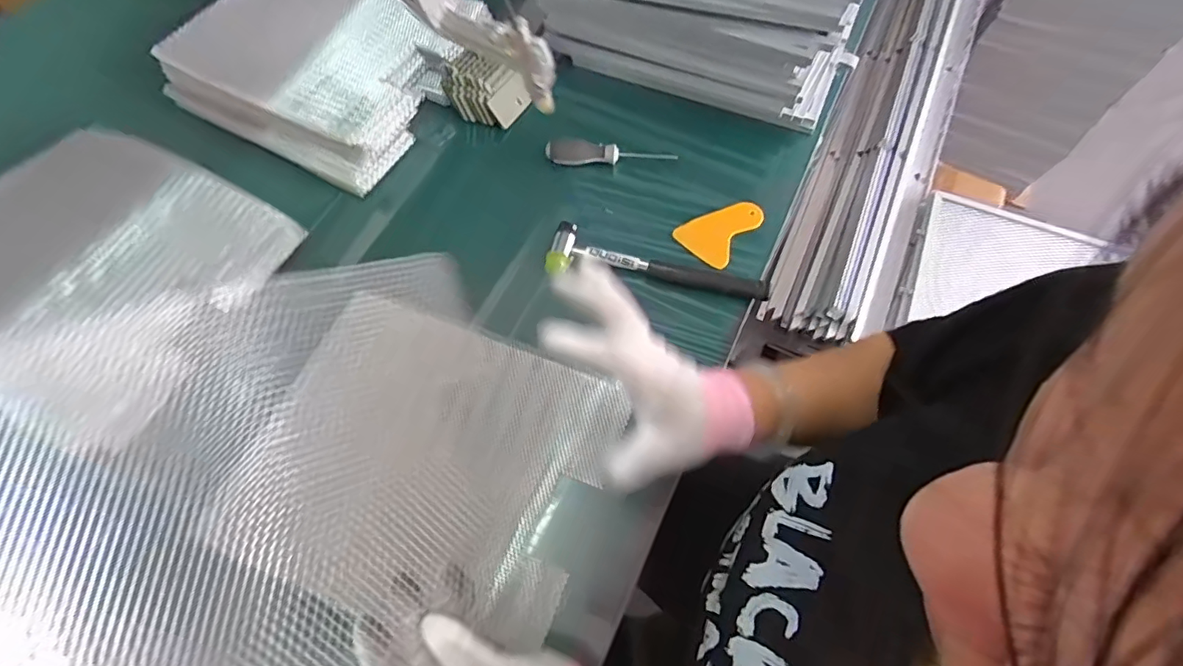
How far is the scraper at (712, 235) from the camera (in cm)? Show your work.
Opposite edges: (753, 202), (702, 262)
Real size ≈ 9.3 cm
Apparent size = √((753 - 702)² + (262 - 202)²) = 79 px
Focal length ≈ 540 px
Distance = focal length · real size / apparent size = 540 · 9.3 / 79 = 63.6 cm
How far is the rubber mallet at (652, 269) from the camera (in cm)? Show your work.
Opposite edges: (546, 252), (765, 282)
Real size ≈ 24.7 cm
Apparent size = √((765 - 546)² + (282 - 252)²) = 221 px
Distance = focal length · real size / apparent size = 540 · 24.7 / 221 = 60.4 cm
